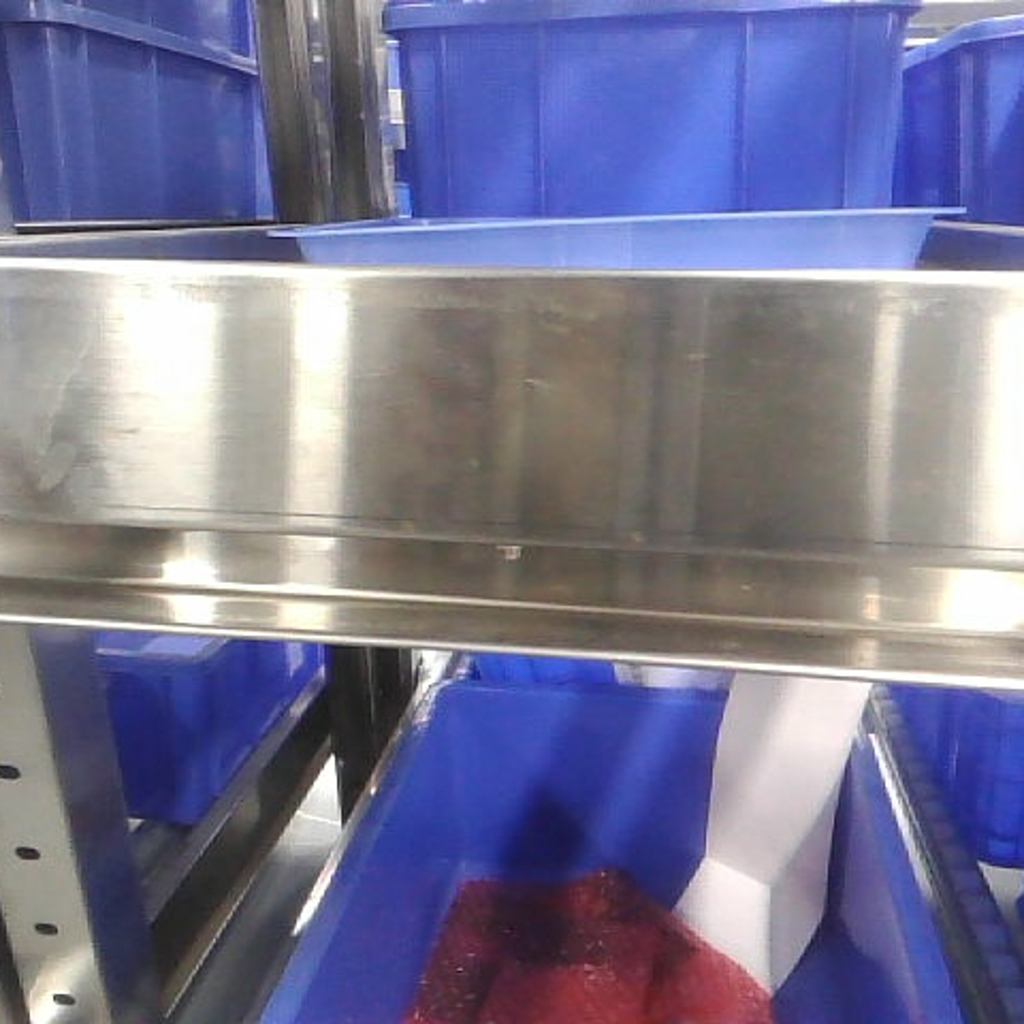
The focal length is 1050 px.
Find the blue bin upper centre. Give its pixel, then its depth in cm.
(502, 109), 72.8 cm
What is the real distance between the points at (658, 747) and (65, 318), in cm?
69.4
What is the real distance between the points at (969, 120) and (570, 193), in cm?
32.9
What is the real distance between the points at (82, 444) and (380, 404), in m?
0.082
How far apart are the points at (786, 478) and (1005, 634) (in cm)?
8.6
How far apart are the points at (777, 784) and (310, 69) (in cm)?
76.1
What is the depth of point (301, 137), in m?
1.015
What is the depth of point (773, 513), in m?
0.254
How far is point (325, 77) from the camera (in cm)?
98.4
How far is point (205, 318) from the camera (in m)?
0.262
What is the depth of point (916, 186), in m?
1.022
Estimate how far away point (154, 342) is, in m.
0.265
